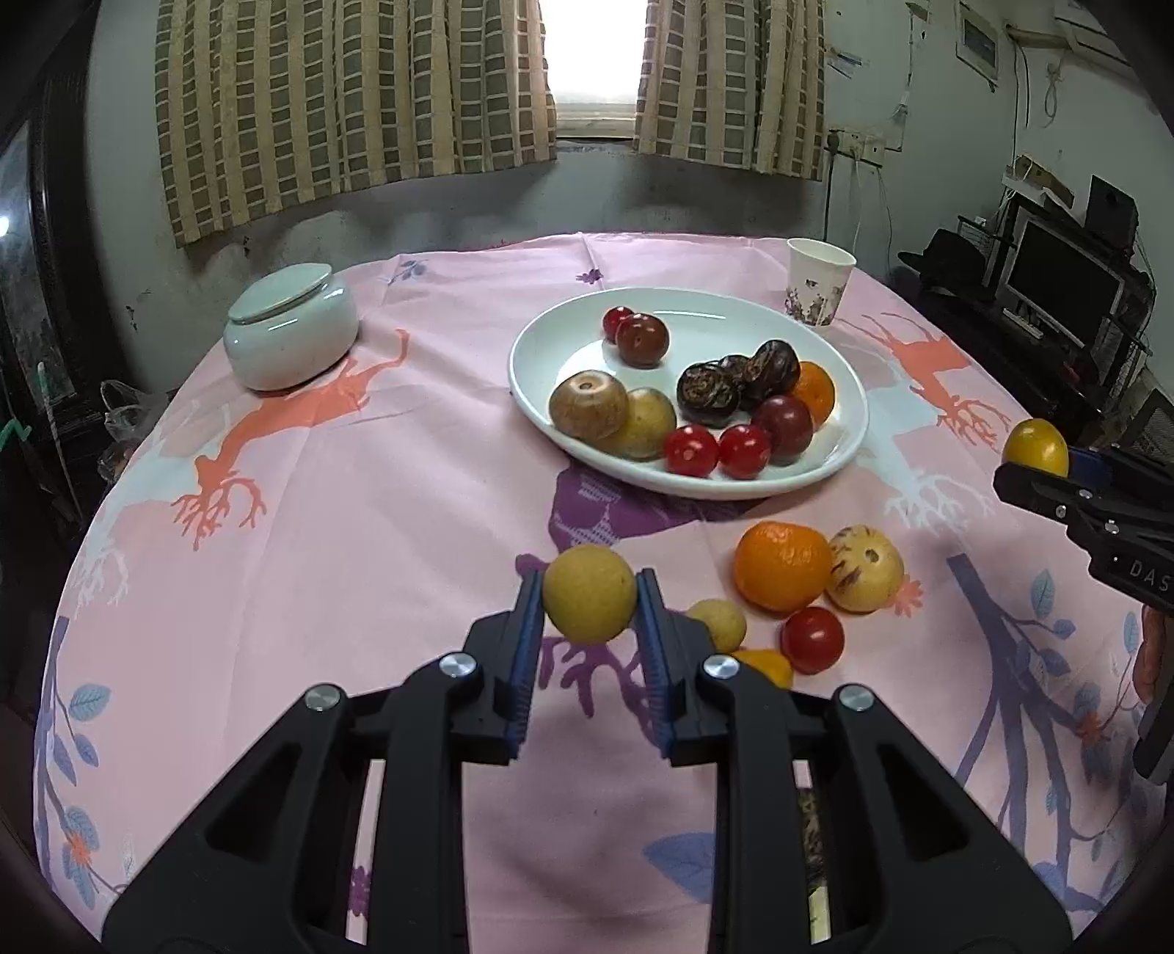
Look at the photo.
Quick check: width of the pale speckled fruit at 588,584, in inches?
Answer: 0.9in
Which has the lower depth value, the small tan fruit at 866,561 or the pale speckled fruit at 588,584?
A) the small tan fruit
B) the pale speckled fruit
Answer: B
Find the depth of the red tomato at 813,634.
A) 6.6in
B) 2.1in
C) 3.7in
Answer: A
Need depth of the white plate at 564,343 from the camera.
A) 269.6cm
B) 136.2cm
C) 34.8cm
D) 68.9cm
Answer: C
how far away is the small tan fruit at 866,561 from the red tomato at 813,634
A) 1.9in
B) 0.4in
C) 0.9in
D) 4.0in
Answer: A
